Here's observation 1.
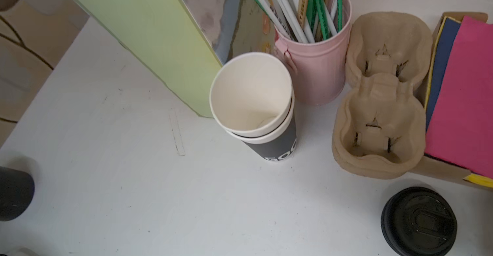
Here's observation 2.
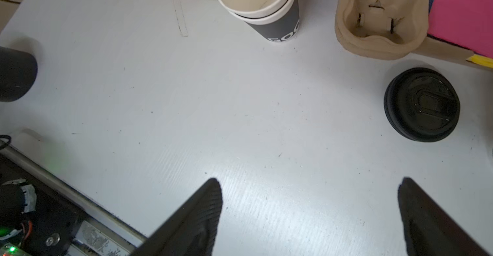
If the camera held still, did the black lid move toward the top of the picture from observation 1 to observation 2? Yes
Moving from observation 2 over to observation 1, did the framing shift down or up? Up
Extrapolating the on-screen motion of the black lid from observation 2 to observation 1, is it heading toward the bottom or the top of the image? The bottom
